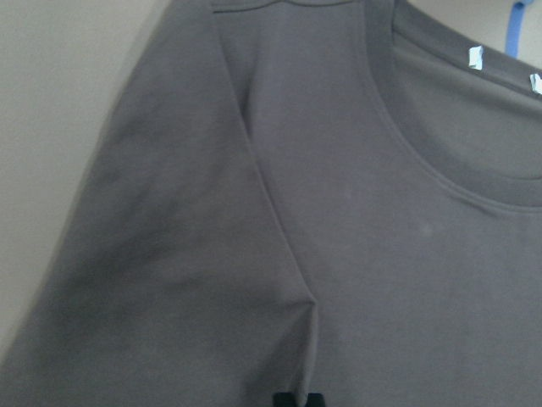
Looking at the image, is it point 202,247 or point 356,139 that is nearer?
point 202,247

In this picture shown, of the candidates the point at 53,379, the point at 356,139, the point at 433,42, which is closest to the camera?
the point at 53,379

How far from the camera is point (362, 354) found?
20.2 centimetres

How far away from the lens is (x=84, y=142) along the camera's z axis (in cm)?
18.1

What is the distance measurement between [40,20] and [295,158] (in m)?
0.138

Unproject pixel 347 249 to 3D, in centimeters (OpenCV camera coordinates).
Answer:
(4.0, 2.3, 20.8)

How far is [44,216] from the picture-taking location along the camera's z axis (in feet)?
0.565

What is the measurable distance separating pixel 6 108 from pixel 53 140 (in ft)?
0.078

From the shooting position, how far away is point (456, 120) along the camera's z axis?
238 millimetres

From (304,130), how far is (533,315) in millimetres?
176

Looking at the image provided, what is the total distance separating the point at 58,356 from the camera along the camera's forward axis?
0.167m

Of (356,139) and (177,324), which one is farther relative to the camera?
(356,139)

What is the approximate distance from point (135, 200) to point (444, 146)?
17.6cm

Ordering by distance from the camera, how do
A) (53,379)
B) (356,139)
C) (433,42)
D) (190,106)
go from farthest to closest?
1. (433,42)
2. (356,139)
3. (190,106)
4. (53,379)

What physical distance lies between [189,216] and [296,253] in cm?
5.7

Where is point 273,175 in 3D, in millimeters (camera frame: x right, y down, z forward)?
(1, -16, 203)

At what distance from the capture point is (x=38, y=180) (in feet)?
0.570

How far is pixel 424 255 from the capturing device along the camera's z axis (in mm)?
220

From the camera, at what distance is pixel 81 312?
0.173 metres

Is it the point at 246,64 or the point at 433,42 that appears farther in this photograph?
the point at 433,42

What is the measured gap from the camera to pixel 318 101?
0.706 ft

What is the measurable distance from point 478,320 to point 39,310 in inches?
8.87

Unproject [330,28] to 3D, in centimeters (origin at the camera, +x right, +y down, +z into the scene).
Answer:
(3.4, -10.1, 22.4)
